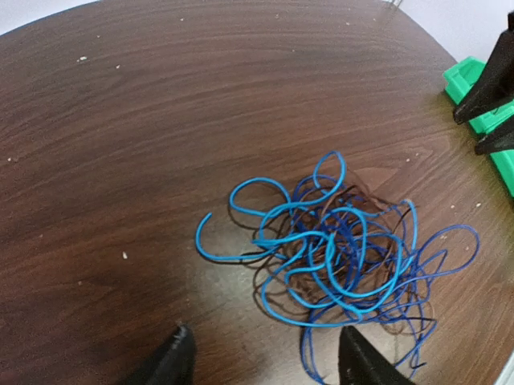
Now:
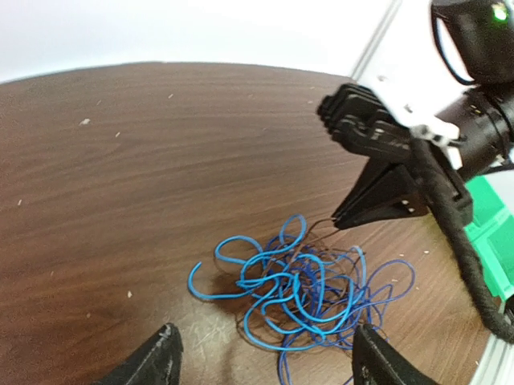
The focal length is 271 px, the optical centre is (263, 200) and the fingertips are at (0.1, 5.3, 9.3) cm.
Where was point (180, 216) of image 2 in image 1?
[188, 155]
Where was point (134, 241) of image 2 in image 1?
[132, 190]
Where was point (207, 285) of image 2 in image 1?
[218, 241]
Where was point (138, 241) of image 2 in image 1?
[137, 189]
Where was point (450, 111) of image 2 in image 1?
out of view
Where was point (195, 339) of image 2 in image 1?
[203, 310]
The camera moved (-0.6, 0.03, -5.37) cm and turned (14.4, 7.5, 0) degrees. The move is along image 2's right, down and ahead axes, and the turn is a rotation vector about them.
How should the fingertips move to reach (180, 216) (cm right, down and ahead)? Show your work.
Same point in image 1: (188, 155)
Lens distortion: small
Without the rotation = (188, 155) rotated by (-14.4, -7.5, 0) degrees = (149, 223)
Disparity in x = 149 - 180 = -31 px
Pixels from centre = 149 - 263 = -114 px
Depth = (focal length * move right - pixels from centre * move ahead) / disparity = (271 * (-0.6) - (-114) * (-5.37)) / (-31) = (-162.6 - 612.18) / (-31) = -774.78 / (-31) = 25.0 cm
Right of the camera ≈ -8.0 cm
Down from the camera ≈ 1.5 cm
From the fingertips = (right, down, depth) - fingertips = (-8.0, 1.5, 25.0) - (0.1, 5.3, 9.3) = (-8.1, -3.8, 15.7) cm
Is that point where the fingertips would close? no
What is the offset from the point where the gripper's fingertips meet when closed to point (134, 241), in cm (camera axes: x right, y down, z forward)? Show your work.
Same point in image 1: (132, 190)
Lens distortion: noticeable, but triangulation still works here
Without the rotation = (132, 190) rotated by (-14.4, -7.5, 0) degrees = (81, 261)
Disparity in x = 81 - 134 = -53 px
Pixels from centre = 81 - 263 = -182 px
Depth = (focal length * move right - pixels from centre * move ahead) / disparity = (271 * (-0.6) - (-182) * (-5.37)) / (-53) = (-162.6 - 977.34) / (-53) = -1139.94 / (-53) = 21.5 cm
Right of the camera ≈ -11.2 cm
Down from the camera ≈ 3.6 cm
From the fingertips = (right, down, depth) - fingertips = (-11.2, 3.6, 21.5) - (0.1, 5.3, 9.3) = (-11.3, -1.7, 12.2) cm
Is that point where the fingertips would close? no
